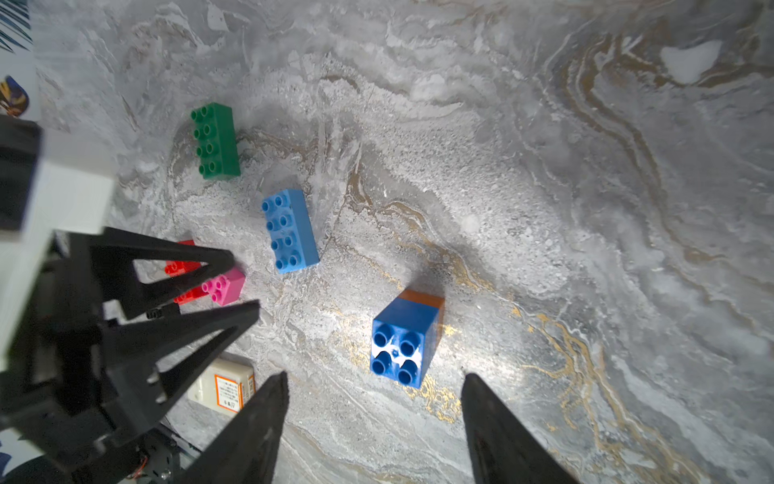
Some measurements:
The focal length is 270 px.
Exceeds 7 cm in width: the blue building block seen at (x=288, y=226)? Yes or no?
No.
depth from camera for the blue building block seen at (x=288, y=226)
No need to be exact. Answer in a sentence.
Its depth is about 23 cm.
